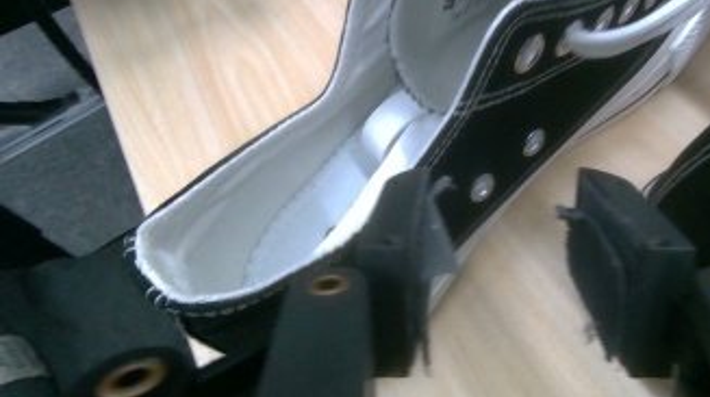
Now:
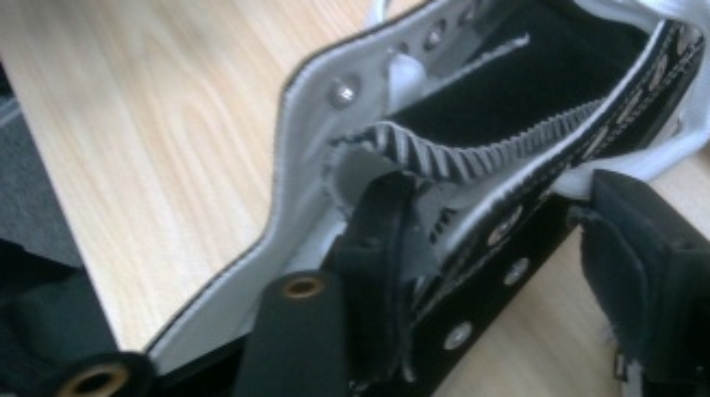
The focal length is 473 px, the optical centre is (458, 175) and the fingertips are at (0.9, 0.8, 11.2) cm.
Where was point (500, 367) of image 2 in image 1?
[513, 266]
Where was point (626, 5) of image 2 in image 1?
out of view
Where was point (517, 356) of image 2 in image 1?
[529, 255]
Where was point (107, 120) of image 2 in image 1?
[168, 69]
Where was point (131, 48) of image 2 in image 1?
[194, 15]
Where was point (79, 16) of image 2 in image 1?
out of view
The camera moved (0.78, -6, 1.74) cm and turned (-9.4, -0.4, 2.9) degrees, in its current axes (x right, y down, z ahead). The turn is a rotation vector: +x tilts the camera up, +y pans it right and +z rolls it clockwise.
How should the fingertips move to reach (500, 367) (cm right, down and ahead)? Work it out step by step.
In image 1: (513, 266)
Lens distortion: small
Corrected for the turn = (513, 266) rotated by (9.4, 0.4, -2.9) degrees = (518, 184)
Disparity in y = 184 − 367 = -183 px
Pixels from centre = 184 − 175 = 9 px
Depth = (focal length × move down − pixels from centre × move ahead) / disparity = (473 × (-6) − 9 × 1.74) / (-183) = (-2838 − 15.66) / (-183) = -2853.66 / (-183) = 15.6 cm
Right of the camera = (x − centre x) × depth / focal length = (500 − 458) × 15.6 / 473 = 1.4 cm
Down from the camera = (y − centre y) × depth / focal length = (367 − 175) × 15.6 / 473 = 6.3 cm
From the fingertips = (right, down, depth) − fingertips = (1.4, 6.3, 15.6) − (0.9, 0.8, 11.2) = (0.5, 5.5, 4.4) cm
If I closed now, would that point be between the fingertips? no
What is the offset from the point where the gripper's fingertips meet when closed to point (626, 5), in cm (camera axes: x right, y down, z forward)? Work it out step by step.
In image 1: out of view, so can't triangulate
Depth by eye ≈ 10.8 cm
Right of the camera = (x − centre x) × depth / focal length = (626 − 458) × 10.8 / 473 = 3.8 cm
Down from the camera = (y − centre y) × depth / focal length = (5 − 175) × 10.8 / 473 = -3.9 cm
From the fingertips = (right, down, depth) − fingertips = (3.8, -3.9, 10.8) − (0.9, 0.8, 11.2) = (2.9, -4.7, -0.4) cm
If I closed now, would that point be between the fingertips? no
